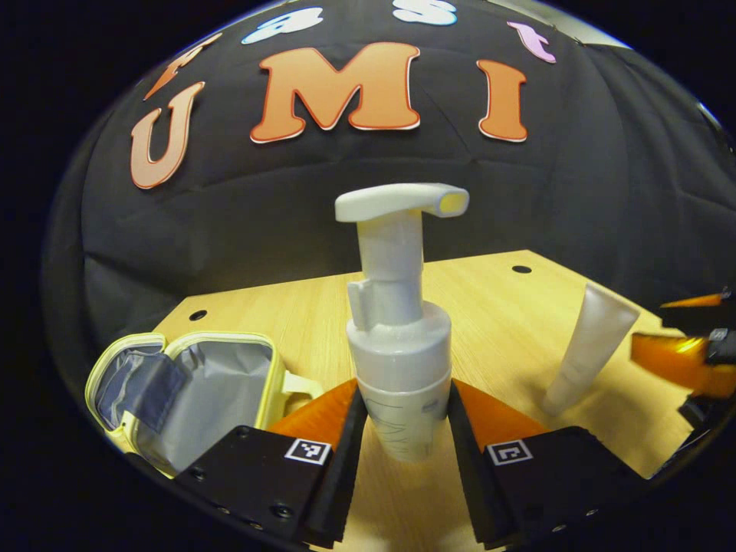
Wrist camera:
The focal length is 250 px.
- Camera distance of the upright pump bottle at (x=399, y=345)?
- The upright pump bottle at (x=399, y=345) appears at a camera distance of 8.8 centimetres.
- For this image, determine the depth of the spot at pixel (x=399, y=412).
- Seen from the camera, the spot at pixel (x=399, y=412) lies at a depth of 10.0 centimetres.
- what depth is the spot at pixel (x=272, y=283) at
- The distance between the lens and the spot at pixel (x=272, y=283) is 62.5 centimetres.
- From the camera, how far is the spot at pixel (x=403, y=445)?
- Seen from the camera, the spot at pixel (x=403, y=445) lies at a depth of 11.4 centimetres.
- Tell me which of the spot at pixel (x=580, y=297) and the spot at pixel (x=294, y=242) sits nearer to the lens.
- Looking at the spot at pixel (x=580, y=297) and the spot at pixel (x=294, y=242), what sits nearer the lens is the spot at pixel (x=580, y=297).
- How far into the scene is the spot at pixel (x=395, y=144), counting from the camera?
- Measured from the camera, the spot at pixel (x=395, y=144) is 47.9 centimetres away.
